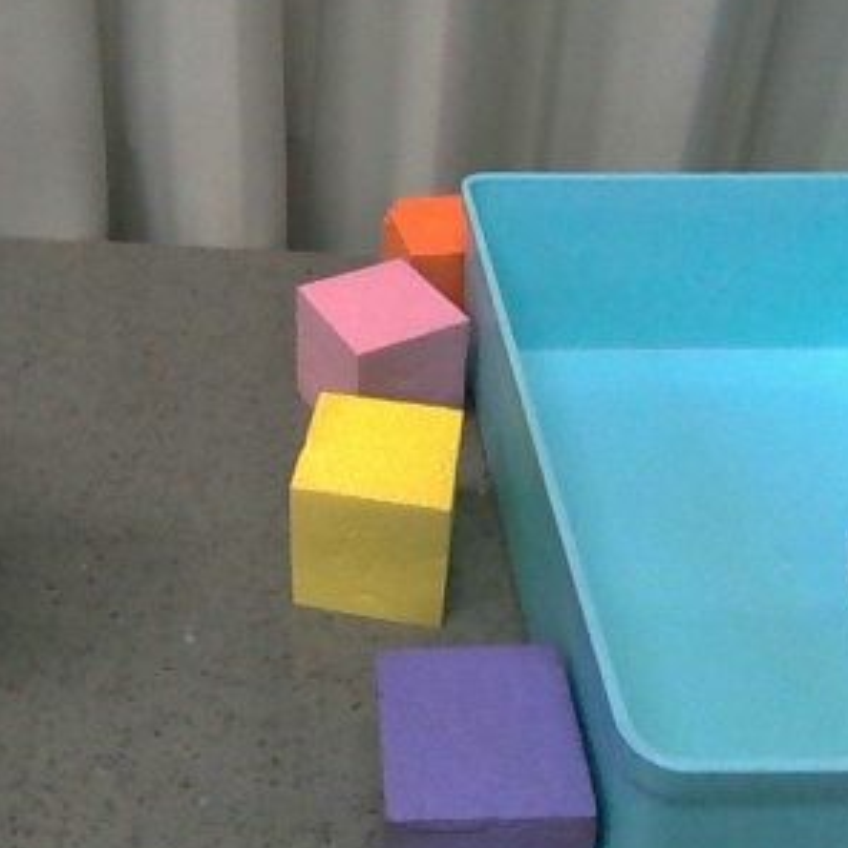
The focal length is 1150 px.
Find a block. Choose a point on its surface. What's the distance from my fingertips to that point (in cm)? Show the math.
Where the fingertips would meet: pixel (361, 514), depth: about 10.0 cm
Block: pixel (373, 471), depth: about 42.8 cm
Forward = object depth - fingertip depth = 42.8 - 10.0 = 32.8 cm
Right of the fingertips: about 3.0 cm
Down from the fingertips: about 5.8 cm
Distance = sqrt(forward^2 + right^2 + down^2) = sqrt(32.8^2 + 3.0^2 + 5.8^2) = 33.4 cm
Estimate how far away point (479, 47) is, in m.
0.658
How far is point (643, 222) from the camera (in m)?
0.570
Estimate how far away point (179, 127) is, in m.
0.681
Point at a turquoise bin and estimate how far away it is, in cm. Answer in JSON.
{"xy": [717, 356], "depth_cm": 59.8}
